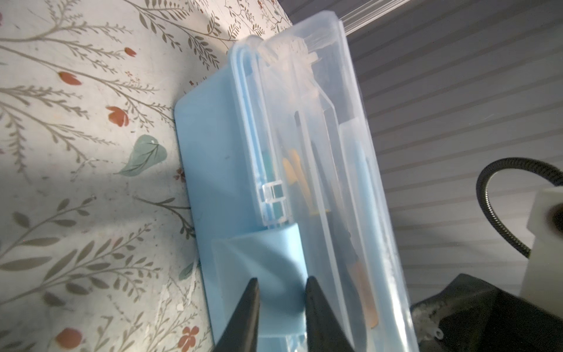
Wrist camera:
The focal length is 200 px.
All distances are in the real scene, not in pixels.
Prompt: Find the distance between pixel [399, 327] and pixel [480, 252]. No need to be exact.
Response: 0.67 m

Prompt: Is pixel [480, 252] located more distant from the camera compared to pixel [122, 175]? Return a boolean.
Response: true

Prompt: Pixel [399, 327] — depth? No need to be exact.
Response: 0.09 m

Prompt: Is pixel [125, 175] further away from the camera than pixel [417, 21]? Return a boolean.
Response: false

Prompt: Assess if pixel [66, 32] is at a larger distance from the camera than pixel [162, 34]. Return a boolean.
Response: false

